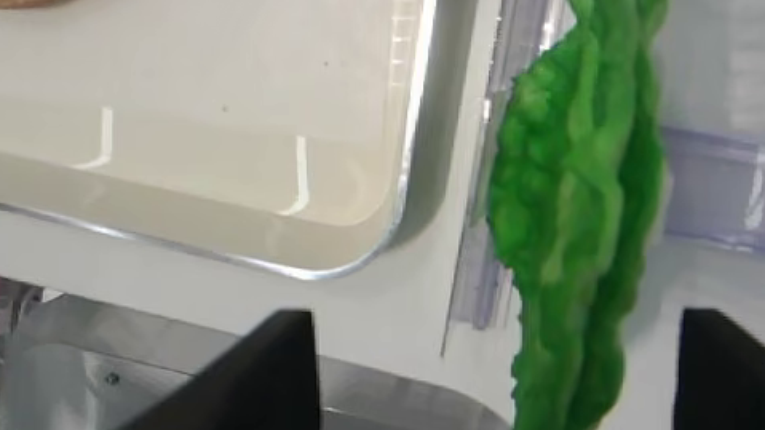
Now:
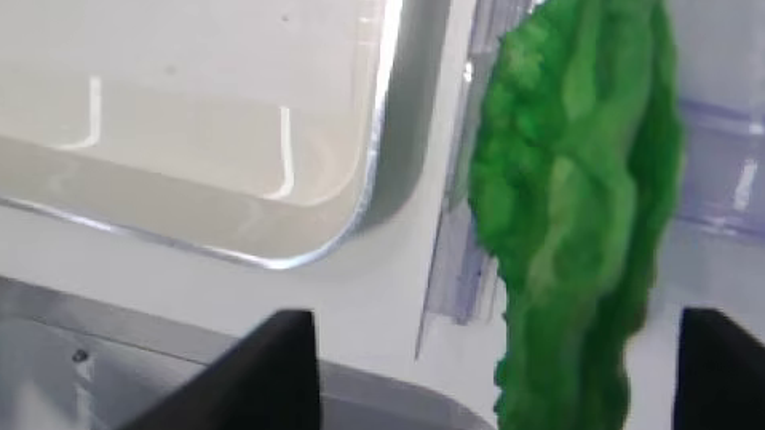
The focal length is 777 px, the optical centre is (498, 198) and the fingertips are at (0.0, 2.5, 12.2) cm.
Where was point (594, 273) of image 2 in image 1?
[592, 258]
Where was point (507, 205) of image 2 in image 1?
[520, 222]
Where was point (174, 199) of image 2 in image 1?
[220, 219]
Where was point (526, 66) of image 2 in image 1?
[536, 101]
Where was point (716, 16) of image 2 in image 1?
[707, 58]
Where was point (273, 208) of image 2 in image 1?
[309, 227]
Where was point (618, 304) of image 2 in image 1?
[620, 287]
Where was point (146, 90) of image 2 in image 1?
[197, 125]
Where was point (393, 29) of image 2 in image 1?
[422, 69]
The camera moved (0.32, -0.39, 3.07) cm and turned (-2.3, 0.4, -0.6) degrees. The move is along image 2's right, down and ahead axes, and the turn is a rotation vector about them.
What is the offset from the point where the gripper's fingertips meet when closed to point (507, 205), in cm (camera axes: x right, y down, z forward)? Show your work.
Same point in image 1: (520, 222)
Lens distortion: small
Corrected for the turn = (520, 222) rotated by (2.3, -0.4, 0.6) degrees = (514, 191)
Disparity in y = 191 - 205 = -14 px
Pixels from centre = 191 - 198 = -7 px
Depth = (focal length · move down - pixels from centre · move ahead) / disparity = (777 · (-0.39) - (-7) · 3.07) / (-14) = (-303.03 - (-21.49)) / (-14) = -281.54 / (-14) = 20.1 cm
Right of the camera = (x - centre x) · depth / focal length = (507 - 498) · 20.1 / 777 = 0.2 cm
Down from the camera = (y - centre y) · depth / focal length = (205 - 198) · 20.1 / 777 = 0.2 cm
Offset = (right, down, depth) - fingertips = (0.2, 0.2, 20.1) - (0.0, 2.5, 12.2) = (0.2, -2.3, 7.9) cm
Would closing now pinch that exact spot? no
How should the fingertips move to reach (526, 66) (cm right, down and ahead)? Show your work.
Same point in image 1: (536, 101)
Lens distortion: small
Corrected for the turn = (536, 101) rotated by (2.3, -0.4, 0.6) degrees = (532, 70)
Disparity in x = 532 - 526 = 6 px, too small to triangulate
Depth by eye ≈ 19.6 cm
Right of the camera = (x - centre x) · depth / focal length = (526 - 498) · 19.6 / 777 = 0.7 cm
Down from the camera = (y - centre y) · depth / focal length = (66 - 198) · 19.6 / 777 = -3.3 cm
Offset = (right, down, depth) - fingertips = (0.7, -3.3, 19.6) - (0.0, 2.5, 12.2) = (0.7, -5.8, 7.4) cm
Would closing now pinch that exact spot? no
